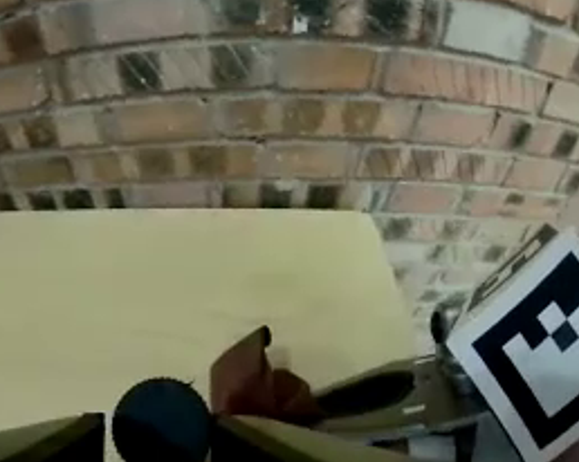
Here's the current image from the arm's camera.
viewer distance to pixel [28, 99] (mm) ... 309
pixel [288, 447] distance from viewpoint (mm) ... 71
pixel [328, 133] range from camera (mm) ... 431
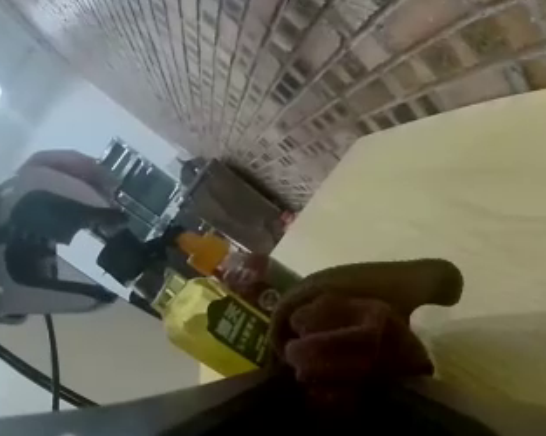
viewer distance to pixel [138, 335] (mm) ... 1698
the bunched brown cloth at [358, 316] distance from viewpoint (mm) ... 91
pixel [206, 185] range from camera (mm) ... 1894
